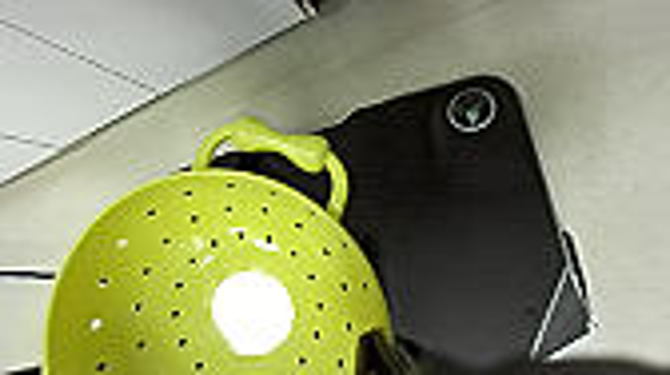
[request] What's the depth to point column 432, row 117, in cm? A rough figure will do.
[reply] Point column 432, row 117 sits about 46 cm away.
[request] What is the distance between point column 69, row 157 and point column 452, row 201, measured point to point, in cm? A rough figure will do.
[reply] Best guess: 104 cm.
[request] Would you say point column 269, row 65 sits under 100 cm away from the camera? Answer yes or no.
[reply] yes
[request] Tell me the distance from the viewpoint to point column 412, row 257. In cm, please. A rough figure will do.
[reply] Depth: 42 cm.
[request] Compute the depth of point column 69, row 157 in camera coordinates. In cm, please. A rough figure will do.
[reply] The depth is 99 cm.
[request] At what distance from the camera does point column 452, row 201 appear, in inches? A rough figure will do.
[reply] Approximately 17 in.
